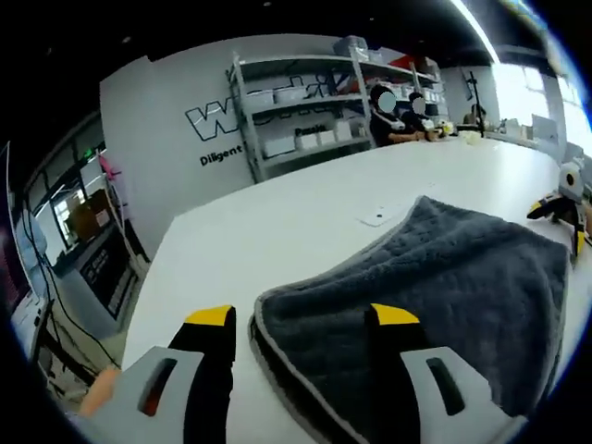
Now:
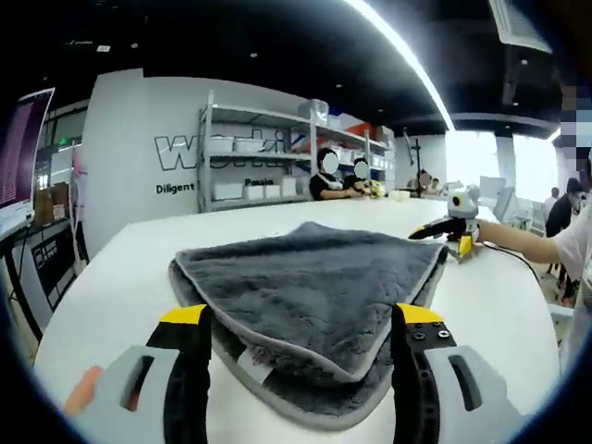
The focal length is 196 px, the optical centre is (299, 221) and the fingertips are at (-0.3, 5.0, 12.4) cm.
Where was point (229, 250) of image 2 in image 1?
[345, 293]
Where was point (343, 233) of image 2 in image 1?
[477, 228]
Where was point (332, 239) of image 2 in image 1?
[476, 242]
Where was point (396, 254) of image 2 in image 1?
[540, 265]
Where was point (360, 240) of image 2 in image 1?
[499, 237]
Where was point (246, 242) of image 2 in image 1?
[365, 272]
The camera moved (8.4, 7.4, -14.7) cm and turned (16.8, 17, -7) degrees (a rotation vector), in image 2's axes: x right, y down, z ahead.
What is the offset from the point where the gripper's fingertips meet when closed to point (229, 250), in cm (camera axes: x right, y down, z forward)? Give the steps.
In image 1: (345, 293)
Lens distortion: small
Without the rotation = (345, 293) rotated by (-16.8, -17, 7) degrees = (274, 369)
Parallax in y = 369 - 250 = 119 px
Pixels from centre = 369 - 221 = 148 px
Depth = (focal length * move down - pixels from centre * move ahead) / parallax = (196 * 7.4 - 148 * (-14.7)) / 119 = (1450.4 - (-2175.6)) / 119 = 3626 / 119 = 30.5 cm
Right of the camera ≈ -11.4 cm
Down from the camera ≈ 4.7 cm
Offset = (right, down, depth) - fingertips = (-11.4, 4.7, 30.5) - (-0.3, 5.0, 12.4) = (-11.1, -0.3, 18.1) cm
Is that point where the fingertips would close? no
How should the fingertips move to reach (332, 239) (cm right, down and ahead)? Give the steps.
In image 1: (476, 242)
Lens distortion: too large to triangulate
Depth by eye ≈ 34.3 cm
Right of the camera = (x - centre x) * depth / focal length = (332 - 299) * 34.3 / 196 = 5.8 cm
Down from the camera = (y - centre y) * depth / focal length = (239 - 221) * 34.3 / 196 = 3.1 cm
Offset = (right, down, depth) - fingertips = (5.8, 3.1, 34.3) - (-0.3, 5.0, 12.4) = (6.1, -1.9, 21.9) cm
Is that point where the fingertips would close? no
